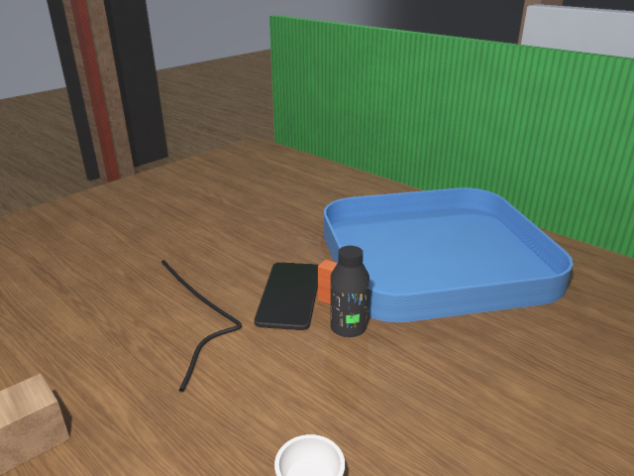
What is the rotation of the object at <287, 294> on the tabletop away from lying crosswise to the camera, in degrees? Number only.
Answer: 84
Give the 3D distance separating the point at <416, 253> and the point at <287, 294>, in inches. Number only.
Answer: 9.1
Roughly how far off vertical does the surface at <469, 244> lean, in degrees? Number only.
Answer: 90
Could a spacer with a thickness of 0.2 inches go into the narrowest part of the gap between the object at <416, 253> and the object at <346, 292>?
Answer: yep
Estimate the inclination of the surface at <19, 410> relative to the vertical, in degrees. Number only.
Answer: 90
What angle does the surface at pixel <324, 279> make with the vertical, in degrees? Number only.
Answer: 0
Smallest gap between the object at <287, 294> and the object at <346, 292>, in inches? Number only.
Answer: 1.0
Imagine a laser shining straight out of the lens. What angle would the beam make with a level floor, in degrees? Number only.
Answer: 29
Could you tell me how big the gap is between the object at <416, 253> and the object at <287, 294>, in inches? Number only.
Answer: 1.0
